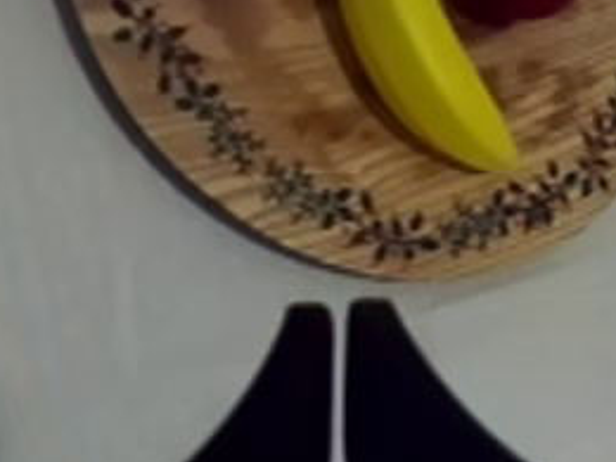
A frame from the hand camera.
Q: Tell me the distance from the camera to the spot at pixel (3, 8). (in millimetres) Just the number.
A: 333
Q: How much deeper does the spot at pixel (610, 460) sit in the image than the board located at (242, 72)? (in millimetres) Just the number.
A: 64
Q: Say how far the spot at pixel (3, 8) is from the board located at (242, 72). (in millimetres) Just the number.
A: 100
